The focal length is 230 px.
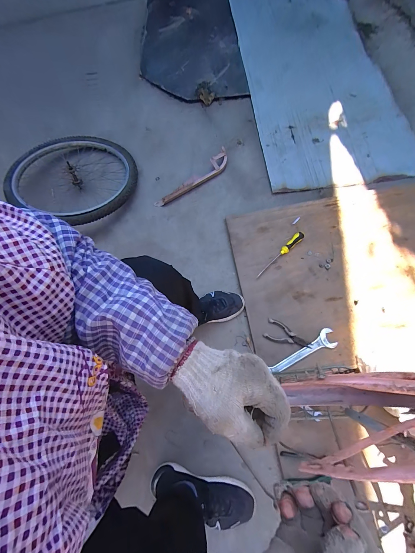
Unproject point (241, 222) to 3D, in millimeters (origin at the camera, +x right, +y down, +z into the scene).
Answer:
(132, -216, 916)

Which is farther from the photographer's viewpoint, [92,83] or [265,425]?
[92,83]

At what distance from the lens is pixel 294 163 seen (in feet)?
3.378

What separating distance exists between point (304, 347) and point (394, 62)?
160.5 cm

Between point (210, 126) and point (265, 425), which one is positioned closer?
point (265, 425)

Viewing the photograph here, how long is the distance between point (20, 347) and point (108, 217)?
824 millimetres

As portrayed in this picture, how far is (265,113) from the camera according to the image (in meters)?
1.105

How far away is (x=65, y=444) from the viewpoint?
20.2 cm

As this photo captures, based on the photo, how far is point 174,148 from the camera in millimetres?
1088

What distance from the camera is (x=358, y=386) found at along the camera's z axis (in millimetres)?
369

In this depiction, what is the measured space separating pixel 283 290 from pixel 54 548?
2.540 feet

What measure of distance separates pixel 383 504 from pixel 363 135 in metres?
1.328

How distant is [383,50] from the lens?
1251 mm

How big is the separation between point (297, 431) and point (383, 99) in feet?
5.027

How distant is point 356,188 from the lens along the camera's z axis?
95.1cm

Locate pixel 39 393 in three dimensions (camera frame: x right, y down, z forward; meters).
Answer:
(-0.136, 0.094, 0.192)

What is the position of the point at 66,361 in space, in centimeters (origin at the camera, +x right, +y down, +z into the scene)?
(-12.6, 7.6, 21.2)

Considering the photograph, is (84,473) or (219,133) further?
(219,133)

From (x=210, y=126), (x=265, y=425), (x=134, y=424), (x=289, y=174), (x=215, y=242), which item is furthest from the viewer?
(x=210, y=126)

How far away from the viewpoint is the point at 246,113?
1.107 meters

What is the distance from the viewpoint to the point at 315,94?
1144 millimetres

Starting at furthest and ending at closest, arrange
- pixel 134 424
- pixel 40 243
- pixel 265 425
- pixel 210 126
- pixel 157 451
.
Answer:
pixel 210 126, pixel 157 451, pixel 134 424, pixel 265 425, pixel 40 243

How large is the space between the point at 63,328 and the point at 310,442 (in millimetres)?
724
